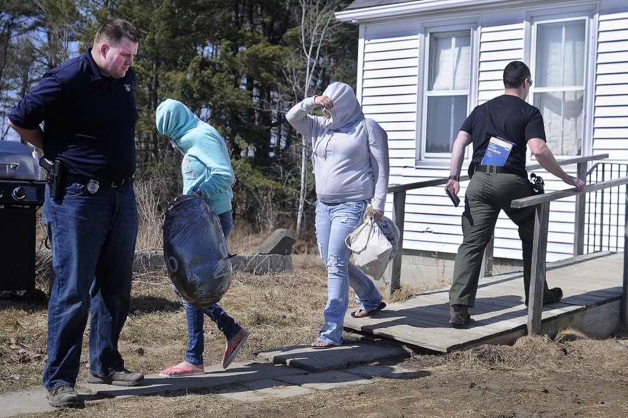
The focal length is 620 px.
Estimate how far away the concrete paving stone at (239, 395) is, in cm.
340.6
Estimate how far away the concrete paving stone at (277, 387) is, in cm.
353.5
